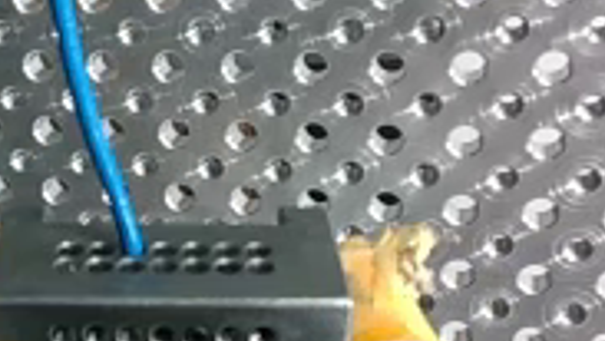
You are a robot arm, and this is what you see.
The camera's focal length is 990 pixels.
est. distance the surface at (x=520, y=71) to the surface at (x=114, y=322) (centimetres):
17
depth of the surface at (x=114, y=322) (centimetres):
11
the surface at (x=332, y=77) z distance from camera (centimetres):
27
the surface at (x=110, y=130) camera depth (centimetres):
29
